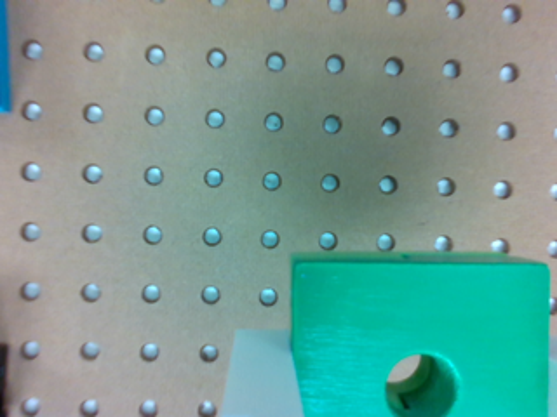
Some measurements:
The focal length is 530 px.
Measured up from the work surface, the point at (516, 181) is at 0.0 cm.
